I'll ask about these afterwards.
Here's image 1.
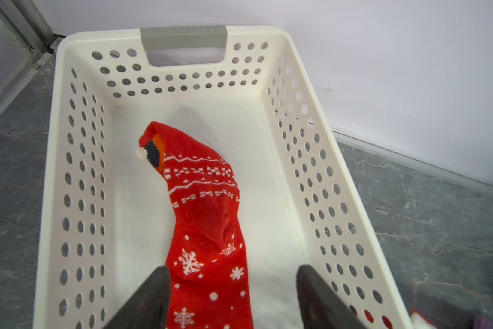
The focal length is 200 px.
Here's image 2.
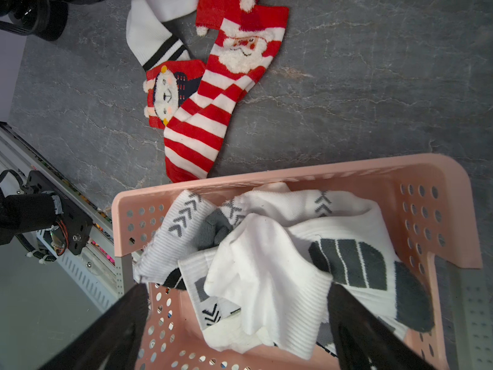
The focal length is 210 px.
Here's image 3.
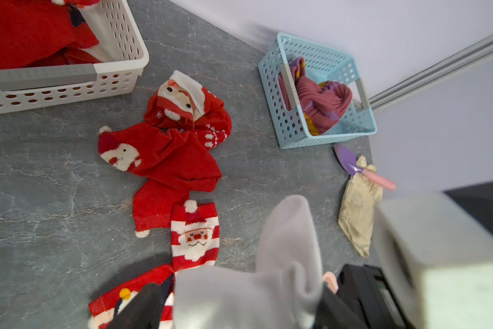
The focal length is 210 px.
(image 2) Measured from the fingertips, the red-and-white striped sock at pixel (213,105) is 210 mm away.
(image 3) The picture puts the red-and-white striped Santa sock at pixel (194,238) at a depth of 313 mm.
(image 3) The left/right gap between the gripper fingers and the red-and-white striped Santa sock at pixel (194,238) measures 51 mm to the left.
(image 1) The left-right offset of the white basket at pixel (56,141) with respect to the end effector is 116 mm to the left.
